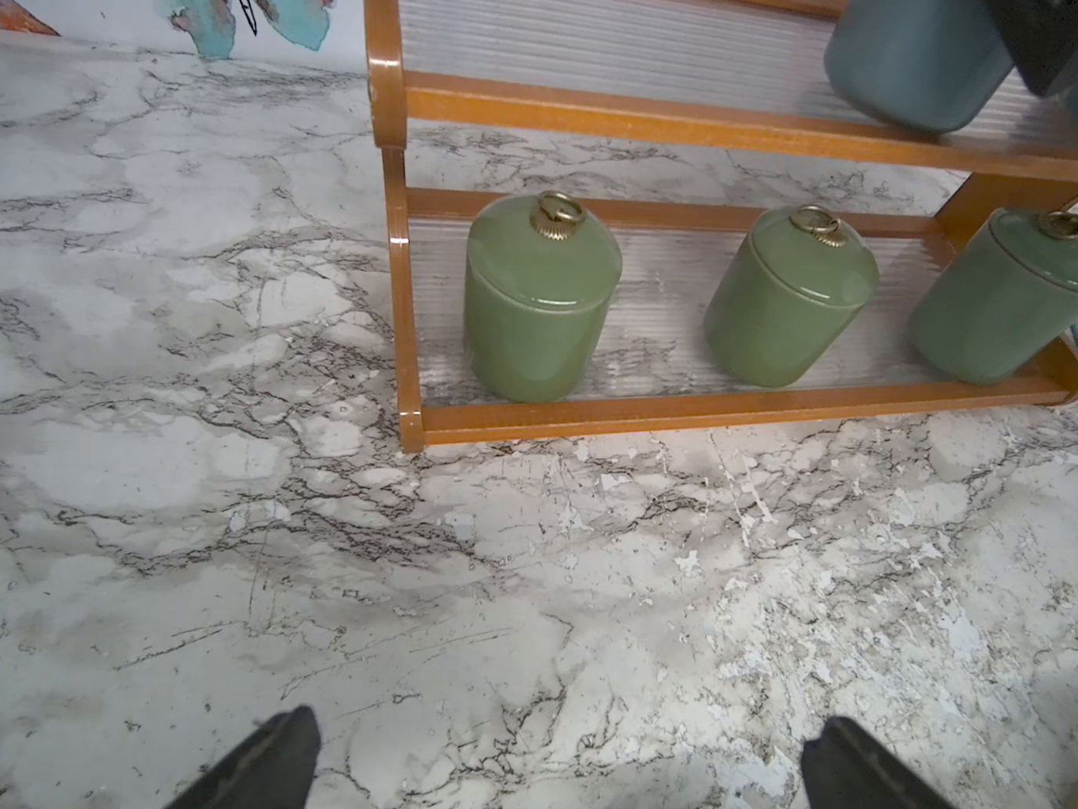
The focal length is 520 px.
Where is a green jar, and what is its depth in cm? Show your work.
Position in the image: (800, 279)
Opposite edges: (736, 255), (836, 337)
Span in pixels = √((836 − 736)² + (337 − 255)²) = 129 px
Real span ≈ 7.1 cm
Distance from the camera = focal length × real span ÷ span in pixels = 520 × 7.1 ÷ 129 = 28.6 cm
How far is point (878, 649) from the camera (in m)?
0.28
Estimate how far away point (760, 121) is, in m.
0.21
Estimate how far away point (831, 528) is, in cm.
31.5
